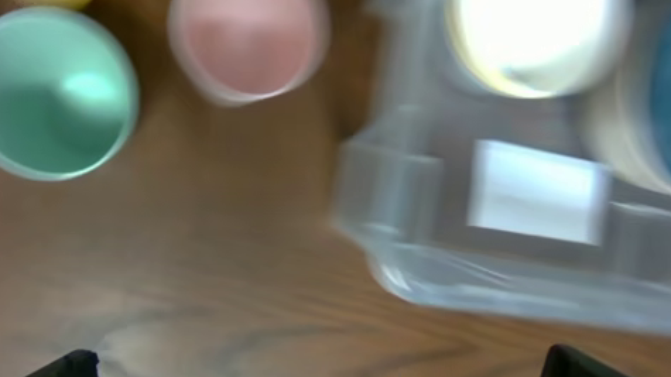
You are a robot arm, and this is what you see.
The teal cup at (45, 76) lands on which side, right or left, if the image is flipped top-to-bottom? left
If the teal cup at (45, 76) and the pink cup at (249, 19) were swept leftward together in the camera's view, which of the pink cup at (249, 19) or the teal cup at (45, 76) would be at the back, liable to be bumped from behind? the pink cup
